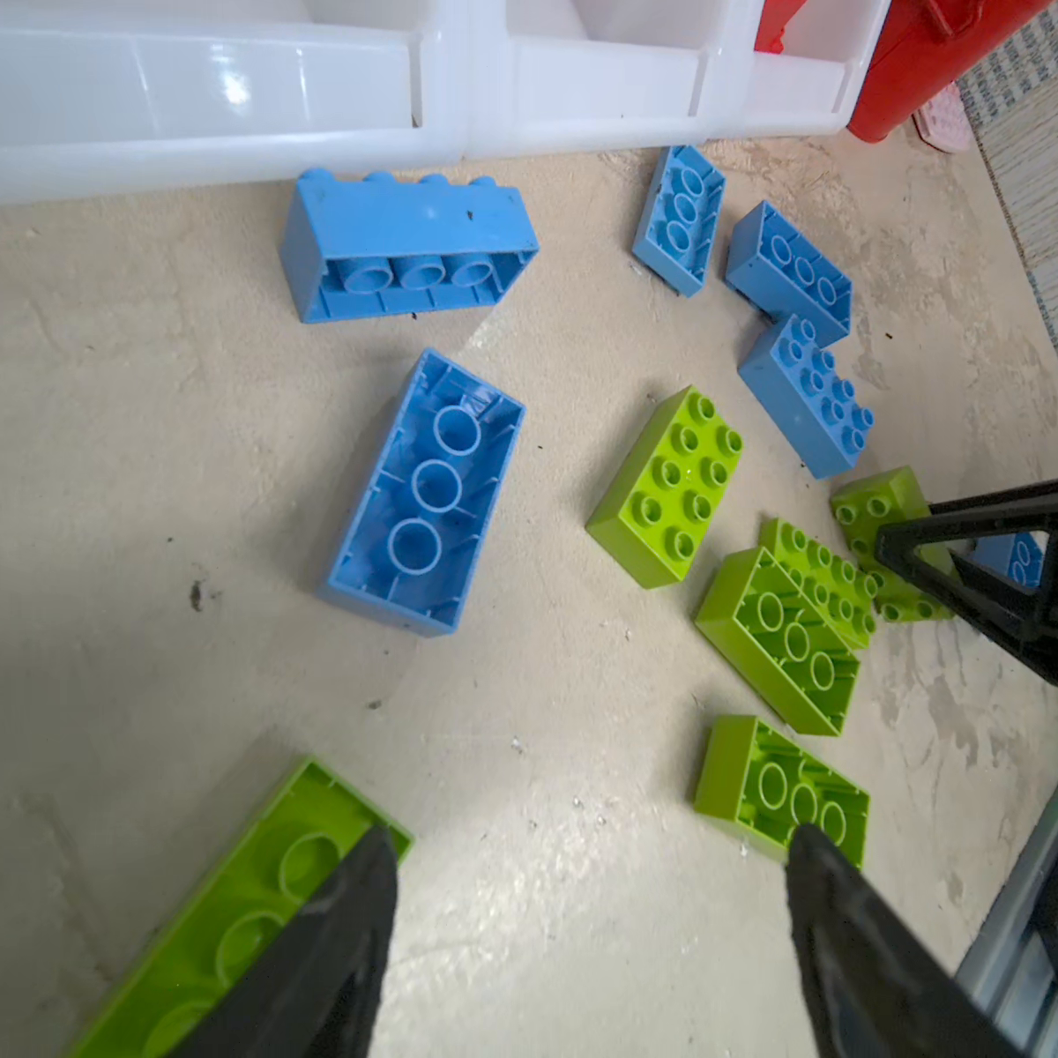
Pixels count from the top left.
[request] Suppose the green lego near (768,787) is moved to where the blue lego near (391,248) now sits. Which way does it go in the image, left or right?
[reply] left
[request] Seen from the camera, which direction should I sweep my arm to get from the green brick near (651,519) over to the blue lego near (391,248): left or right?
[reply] left
